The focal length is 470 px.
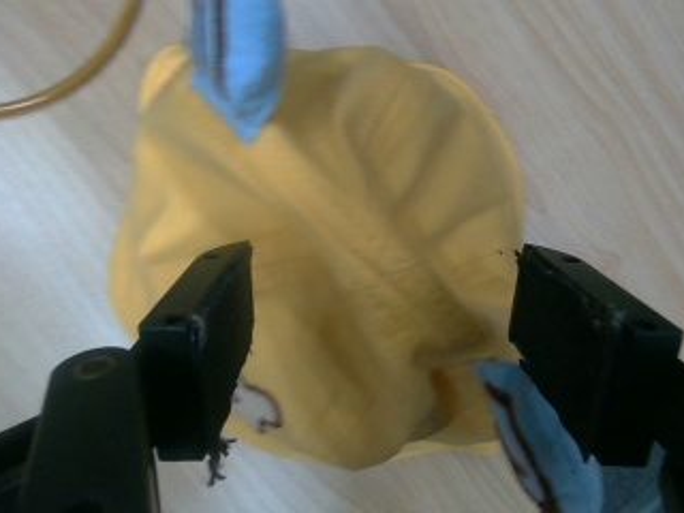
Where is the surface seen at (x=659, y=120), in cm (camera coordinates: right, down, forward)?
(18.2, -7.8, 26.6)

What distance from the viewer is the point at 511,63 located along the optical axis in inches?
9.92

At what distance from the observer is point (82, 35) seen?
21.4 centimetres

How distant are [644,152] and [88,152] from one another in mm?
295

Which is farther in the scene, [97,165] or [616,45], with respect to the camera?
[616,45]

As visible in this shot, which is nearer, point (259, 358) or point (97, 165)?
point (259, 358)

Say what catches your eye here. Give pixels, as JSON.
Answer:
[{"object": "gold ring", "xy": [18, 105]}]

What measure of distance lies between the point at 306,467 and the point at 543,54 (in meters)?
0.25

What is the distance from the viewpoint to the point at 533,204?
10.04 inches

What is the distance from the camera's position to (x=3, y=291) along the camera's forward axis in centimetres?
21.0

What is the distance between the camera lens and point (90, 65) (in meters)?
0.21

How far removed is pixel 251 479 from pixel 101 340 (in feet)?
0.33

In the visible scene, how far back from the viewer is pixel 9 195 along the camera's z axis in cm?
21.0

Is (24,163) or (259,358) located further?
(24,163)

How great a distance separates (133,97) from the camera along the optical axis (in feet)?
0.72

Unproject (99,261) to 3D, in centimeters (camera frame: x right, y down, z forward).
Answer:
(-11.4, 0.2, 21.6)

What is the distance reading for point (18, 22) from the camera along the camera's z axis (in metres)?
0.21

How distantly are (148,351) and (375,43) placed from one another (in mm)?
216
